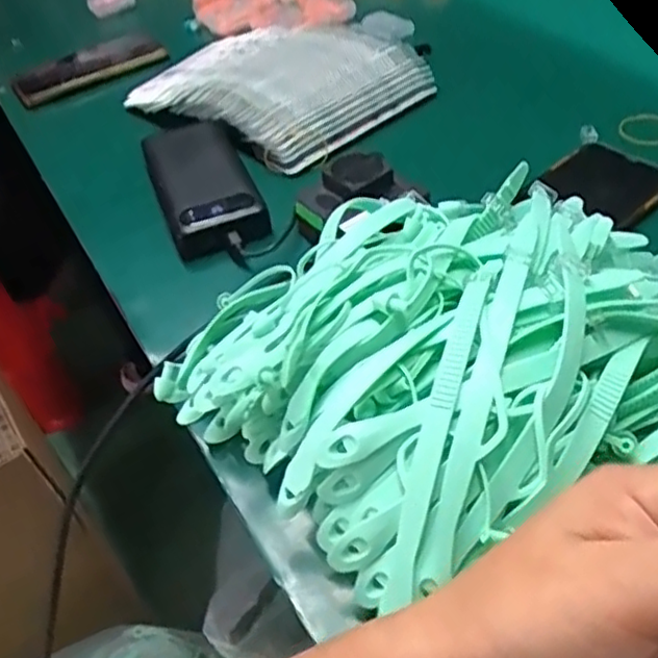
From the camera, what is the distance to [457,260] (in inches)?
14.25

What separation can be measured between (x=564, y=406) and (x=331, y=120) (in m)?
0.351

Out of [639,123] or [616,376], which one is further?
[639,123]

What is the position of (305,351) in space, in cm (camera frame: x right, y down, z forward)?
(-1.2, 1.1, 34.5)

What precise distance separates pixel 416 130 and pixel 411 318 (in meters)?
0.323

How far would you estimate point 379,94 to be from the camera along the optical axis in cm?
58.9

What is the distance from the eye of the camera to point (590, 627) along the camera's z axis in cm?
17.0

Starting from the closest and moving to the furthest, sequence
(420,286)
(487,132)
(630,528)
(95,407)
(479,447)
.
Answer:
1. (630,528)
2. (479,447)
3. (420,286)
4. (487,132)
5. (95,407)

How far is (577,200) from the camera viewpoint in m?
0.426

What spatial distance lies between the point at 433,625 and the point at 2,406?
0.983m

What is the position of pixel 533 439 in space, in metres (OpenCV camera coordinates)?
(0.090, 0.049, 0.299)

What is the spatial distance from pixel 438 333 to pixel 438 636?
0.166 m

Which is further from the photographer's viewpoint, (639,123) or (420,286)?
(639,123)

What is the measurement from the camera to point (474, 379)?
31.0cm

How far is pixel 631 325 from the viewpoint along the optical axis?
1.097 ft

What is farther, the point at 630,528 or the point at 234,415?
the point at 234,415

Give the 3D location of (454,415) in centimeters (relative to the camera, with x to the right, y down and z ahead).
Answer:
(5.6, 3.9, 30.4)

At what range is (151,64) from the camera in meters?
0.705

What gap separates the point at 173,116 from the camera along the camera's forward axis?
24.31 inches

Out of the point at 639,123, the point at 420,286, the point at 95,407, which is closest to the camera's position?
the point at 420,286

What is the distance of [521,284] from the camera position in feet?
1.108

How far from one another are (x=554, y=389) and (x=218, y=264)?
0.898 ft

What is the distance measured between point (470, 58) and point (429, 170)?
0.475 ft
